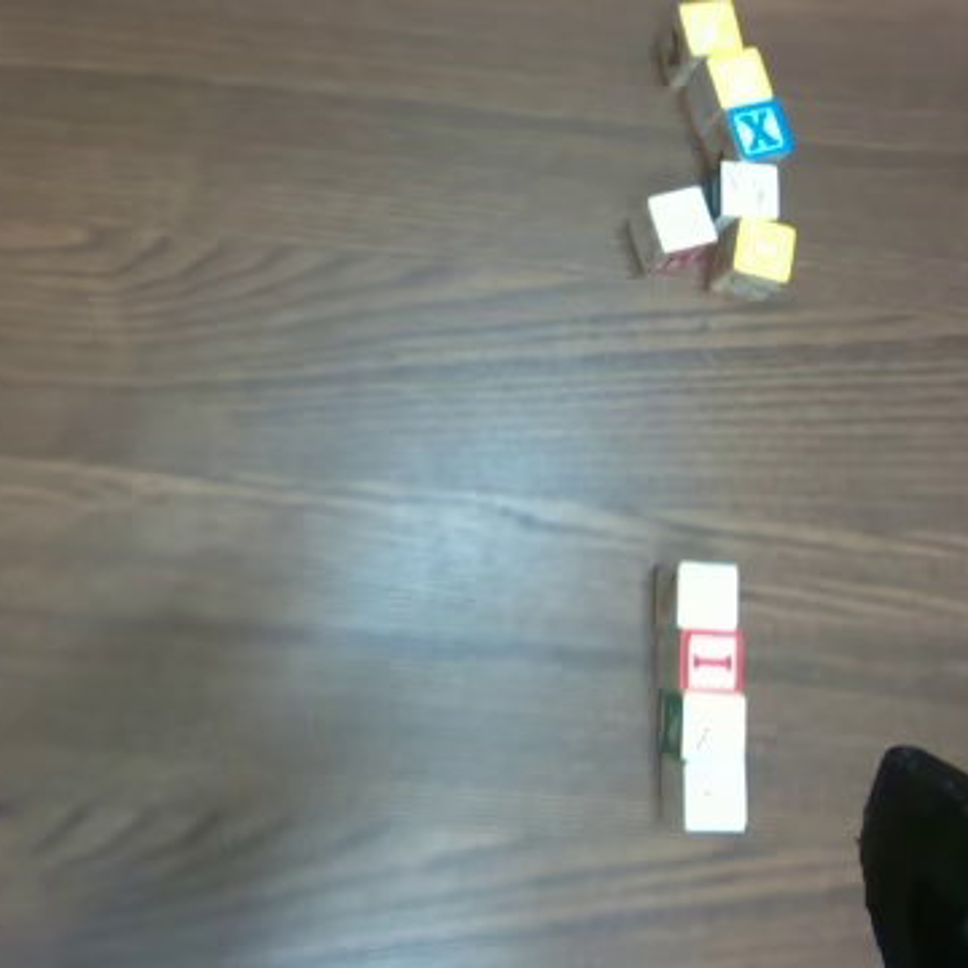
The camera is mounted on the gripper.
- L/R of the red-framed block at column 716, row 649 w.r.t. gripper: Right
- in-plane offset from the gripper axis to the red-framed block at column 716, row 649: Right by 6.0 inches; down by 7.0 inches
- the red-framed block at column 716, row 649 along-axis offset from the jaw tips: 10.5 inches
